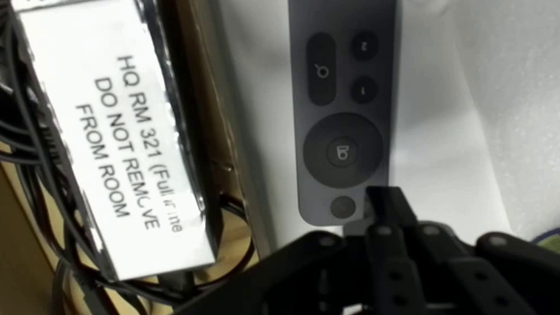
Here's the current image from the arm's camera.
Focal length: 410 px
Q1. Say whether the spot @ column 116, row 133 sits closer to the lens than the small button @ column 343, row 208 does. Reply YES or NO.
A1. YES

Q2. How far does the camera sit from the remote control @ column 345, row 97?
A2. about 7.4 in

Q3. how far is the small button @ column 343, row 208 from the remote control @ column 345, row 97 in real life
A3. about 2.3 in

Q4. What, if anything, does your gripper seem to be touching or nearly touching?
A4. The end of a dark remote control

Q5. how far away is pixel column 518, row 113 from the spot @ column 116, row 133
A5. about 6.9 in

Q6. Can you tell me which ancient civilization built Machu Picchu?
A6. The Inca

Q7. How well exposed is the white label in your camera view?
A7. It's very bright, with glare washing out some of the printed text.

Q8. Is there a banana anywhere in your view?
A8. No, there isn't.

